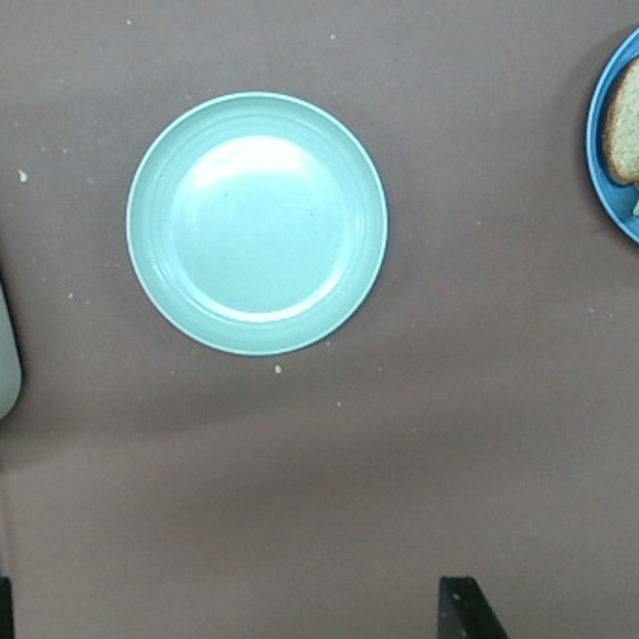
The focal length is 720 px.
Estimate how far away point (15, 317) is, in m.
0.585
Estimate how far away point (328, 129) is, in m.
0.542
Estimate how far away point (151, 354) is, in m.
0.591
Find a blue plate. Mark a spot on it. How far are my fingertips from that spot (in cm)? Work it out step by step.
Where the fingertips would meet: at (229, 591), depth ≈ 16.4 cm
Blue plate: at (258, 217), depth ≈ 56.6 cm
Forward = object depth - fingertip depth = 56.6 - 16.4 = 40.2 cm
Right of the fingertips ≈ -0.2 cm
Down from the fingertips ≈ -14.2 cm
Straight-line distance = √(forward² + right² + down²) = √(40.2² + (-0.2)² + (-14.2)²) = 42.6 cm
